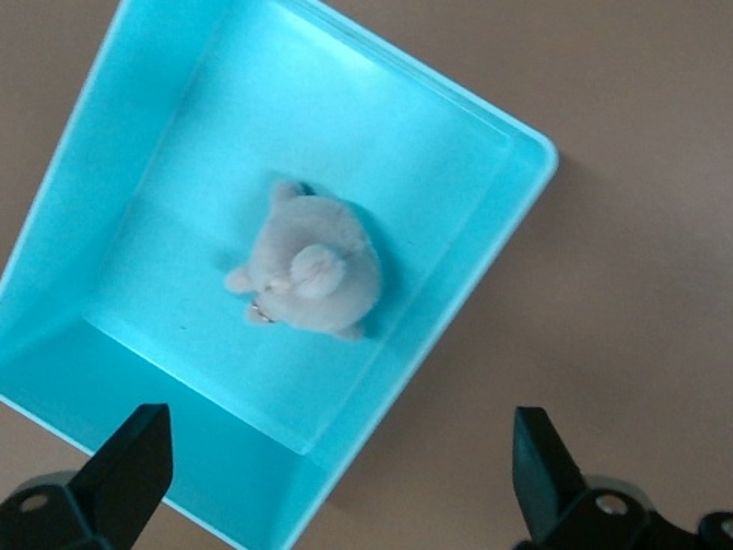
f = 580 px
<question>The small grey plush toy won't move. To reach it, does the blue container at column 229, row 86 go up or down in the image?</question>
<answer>Down</answer>
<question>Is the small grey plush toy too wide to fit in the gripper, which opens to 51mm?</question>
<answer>Yes</answer>
